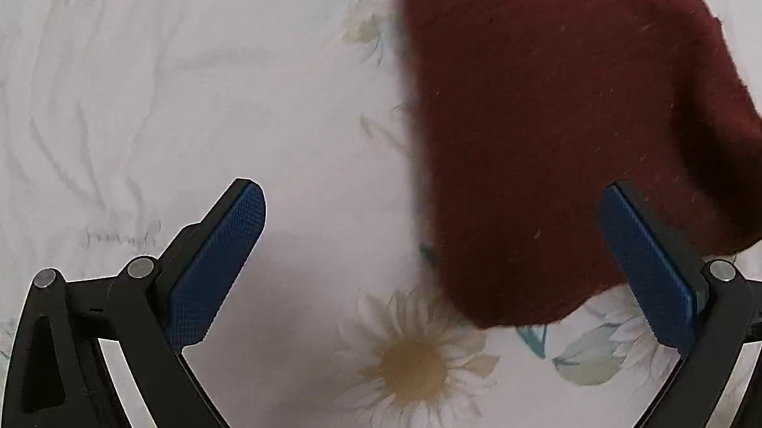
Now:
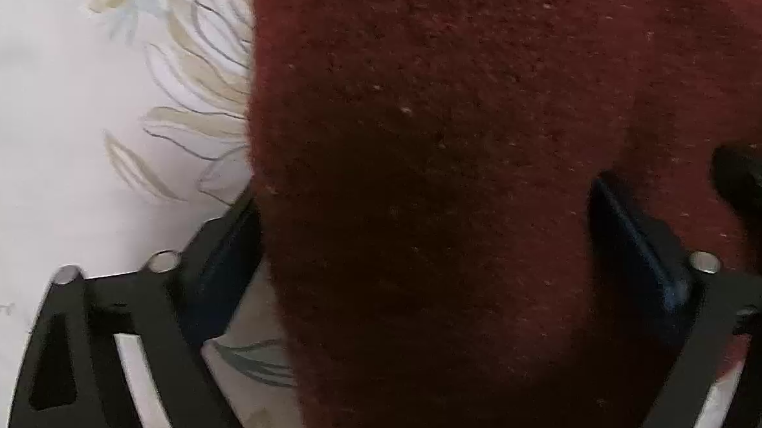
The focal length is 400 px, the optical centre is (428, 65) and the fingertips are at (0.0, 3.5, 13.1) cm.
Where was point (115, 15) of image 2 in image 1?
[365, 48]
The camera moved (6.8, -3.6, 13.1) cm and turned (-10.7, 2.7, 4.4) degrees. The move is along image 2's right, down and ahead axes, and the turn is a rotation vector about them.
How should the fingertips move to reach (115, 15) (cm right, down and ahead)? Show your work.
Same point in image 1: (365, 48)
Lens distortion: too large to triangulate
Depth ≈ 12.0 cm
Right of the camera ≈ -12.3 cm
Down from the camera ≈ -2.0 cm
From the fingertips = (right, down, depth) - fingertips = (-12.3, -2.0, 12.0) - (0.0, 3.5, 13.1) = (-12.3, -5.5, -1.1) cm
Between the fingers? no
